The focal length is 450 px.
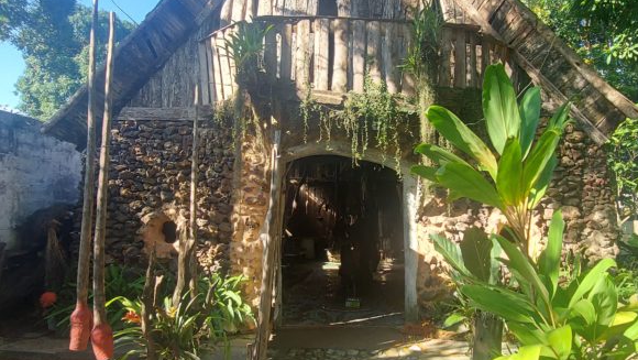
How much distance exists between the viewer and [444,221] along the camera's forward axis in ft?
18.2

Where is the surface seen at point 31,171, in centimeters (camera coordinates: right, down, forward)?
(-475, -16, 814)

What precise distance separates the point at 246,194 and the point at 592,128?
14.7 feet

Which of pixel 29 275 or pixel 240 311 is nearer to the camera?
pixel 240 311

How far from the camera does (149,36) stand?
21.4ft

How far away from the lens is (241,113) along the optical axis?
582 centimetres

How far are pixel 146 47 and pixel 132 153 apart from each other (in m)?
1.49

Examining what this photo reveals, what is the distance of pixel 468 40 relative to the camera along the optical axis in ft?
18.4

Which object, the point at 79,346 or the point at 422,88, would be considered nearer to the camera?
the point at 79,346

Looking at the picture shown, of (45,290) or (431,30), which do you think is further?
(45,290)

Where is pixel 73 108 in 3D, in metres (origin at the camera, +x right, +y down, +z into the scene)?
(-3.37, -1.01, 6.68)

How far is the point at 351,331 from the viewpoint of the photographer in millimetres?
5871

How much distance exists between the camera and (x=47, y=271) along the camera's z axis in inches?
268

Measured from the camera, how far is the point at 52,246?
693 cm

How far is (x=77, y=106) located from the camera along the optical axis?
670 cm

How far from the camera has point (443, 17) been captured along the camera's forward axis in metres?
5.71

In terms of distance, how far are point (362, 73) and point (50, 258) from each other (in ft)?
16.8

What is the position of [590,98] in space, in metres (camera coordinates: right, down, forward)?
(3.38, -1.01, 5.21)

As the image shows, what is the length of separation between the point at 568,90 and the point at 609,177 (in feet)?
4.12

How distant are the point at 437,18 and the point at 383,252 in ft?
25.4

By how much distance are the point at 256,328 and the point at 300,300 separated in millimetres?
3519

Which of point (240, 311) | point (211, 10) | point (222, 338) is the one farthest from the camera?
point (211, 10)

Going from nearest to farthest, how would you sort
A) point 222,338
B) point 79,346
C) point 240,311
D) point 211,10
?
point 79,346 < point 222,338 < point 240,311 < point 211,10
